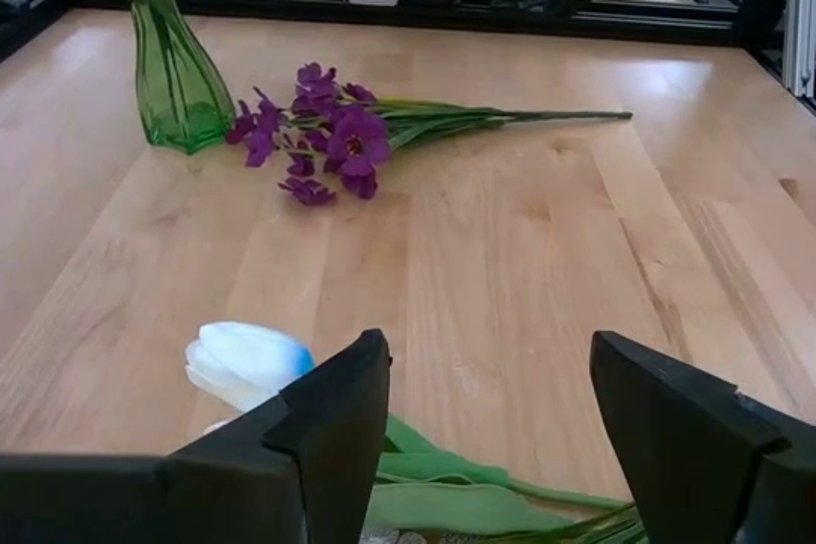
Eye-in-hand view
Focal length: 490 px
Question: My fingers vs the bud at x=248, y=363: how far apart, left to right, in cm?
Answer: left: 8.3

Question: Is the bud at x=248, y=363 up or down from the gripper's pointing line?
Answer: down

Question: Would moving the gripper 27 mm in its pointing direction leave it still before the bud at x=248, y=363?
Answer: yes

